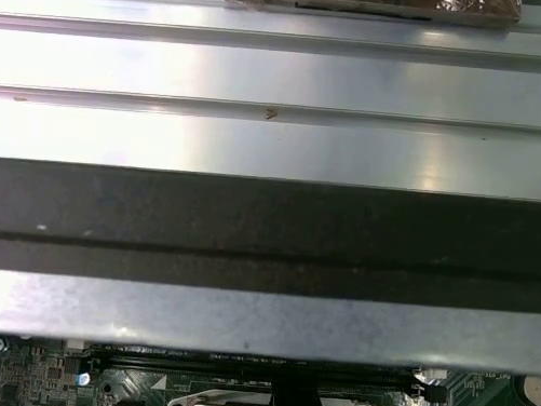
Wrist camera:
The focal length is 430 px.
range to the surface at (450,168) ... 231 mm.
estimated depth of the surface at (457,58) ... 238 mm.
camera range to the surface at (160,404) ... 182 mm.
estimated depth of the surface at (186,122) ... 234 mm.
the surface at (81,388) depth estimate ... 182 mm.
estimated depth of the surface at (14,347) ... 184 mm.
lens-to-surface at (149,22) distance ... 236 mm.
